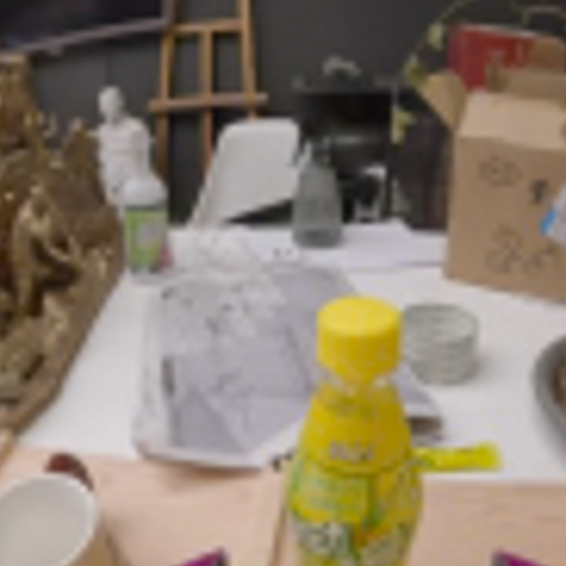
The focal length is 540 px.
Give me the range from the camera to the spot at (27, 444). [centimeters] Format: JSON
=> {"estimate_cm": 47.5}
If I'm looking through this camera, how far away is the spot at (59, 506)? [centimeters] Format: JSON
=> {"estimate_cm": 31.2}
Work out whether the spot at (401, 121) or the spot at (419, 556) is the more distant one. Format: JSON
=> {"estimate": "spot at (401, 121)"}
